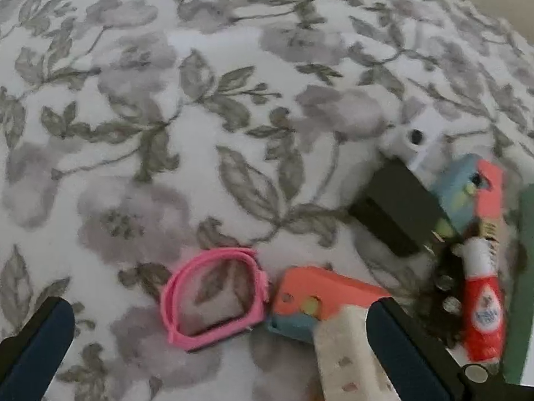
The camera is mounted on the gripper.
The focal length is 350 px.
Confirm or deny: the pink watch is wider than 8.5cm. True or false?
False.
Now determine: the pink watch or the floral blanket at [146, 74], which is farther from the camera? Reply in plain English.
Of the pink watch and the floral blanket, the camera is farther from the floral blanket.
